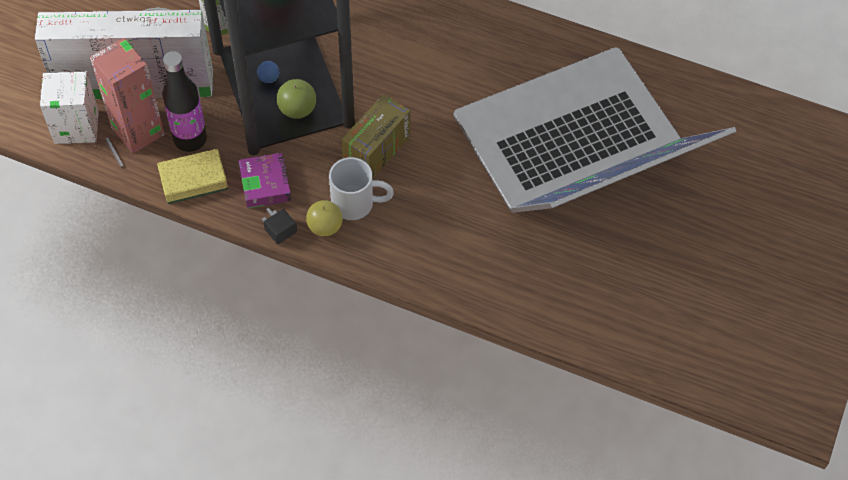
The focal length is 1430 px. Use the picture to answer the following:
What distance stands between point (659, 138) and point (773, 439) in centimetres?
58.3

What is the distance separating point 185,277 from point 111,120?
26.06 inches

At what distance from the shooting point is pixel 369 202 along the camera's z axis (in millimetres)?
2453

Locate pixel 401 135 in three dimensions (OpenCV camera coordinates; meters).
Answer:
(-0.040, -0.183, 2.516)

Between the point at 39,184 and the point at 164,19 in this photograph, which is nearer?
the point at 164,19

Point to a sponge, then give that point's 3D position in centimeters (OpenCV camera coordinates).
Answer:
[192,176], at (-39.9, -11.0, 247.2)

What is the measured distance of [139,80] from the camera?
239.0cm

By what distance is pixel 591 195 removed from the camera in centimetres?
250.2

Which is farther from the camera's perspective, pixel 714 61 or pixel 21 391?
pixel 714 61

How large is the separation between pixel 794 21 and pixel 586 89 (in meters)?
1.114

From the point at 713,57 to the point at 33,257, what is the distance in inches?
64.90

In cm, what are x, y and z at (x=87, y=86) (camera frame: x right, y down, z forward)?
(-58.2, -26.5, 247.8)

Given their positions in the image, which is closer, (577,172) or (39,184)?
(577,172)

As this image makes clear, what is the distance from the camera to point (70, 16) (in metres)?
2.458

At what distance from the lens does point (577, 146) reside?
2538mm

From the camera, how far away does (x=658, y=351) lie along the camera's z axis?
7.721 feet

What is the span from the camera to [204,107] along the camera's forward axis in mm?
2583

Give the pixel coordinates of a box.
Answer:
[139,29]

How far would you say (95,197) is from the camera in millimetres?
3213
